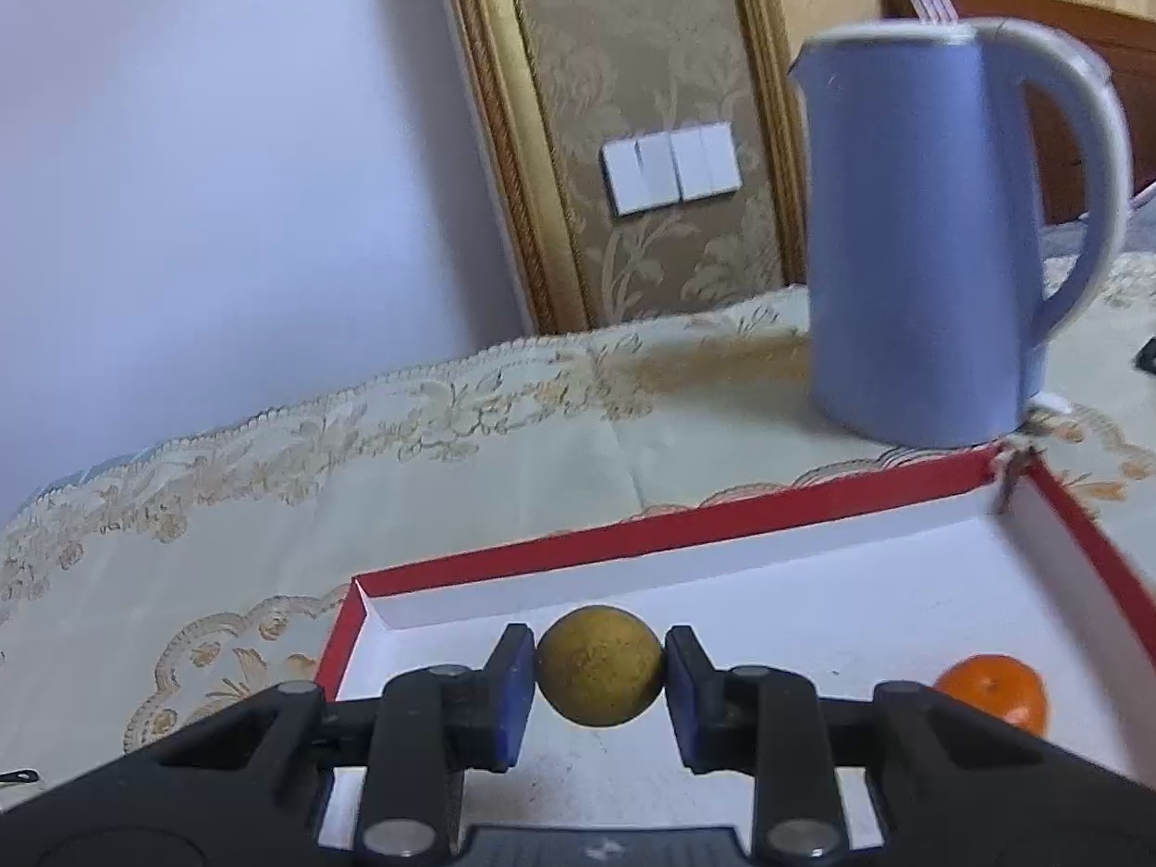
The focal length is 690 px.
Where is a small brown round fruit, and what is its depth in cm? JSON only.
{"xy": [600, 665], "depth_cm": 12.9}
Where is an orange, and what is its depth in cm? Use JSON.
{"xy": [995, 690], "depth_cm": 18.6}
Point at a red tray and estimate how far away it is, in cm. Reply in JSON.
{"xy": [670, 531], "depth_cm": 30.2}
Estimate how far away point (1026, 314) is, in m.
0.320
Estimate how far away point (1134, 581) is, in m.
0.201
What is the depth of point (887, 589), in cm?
27.4
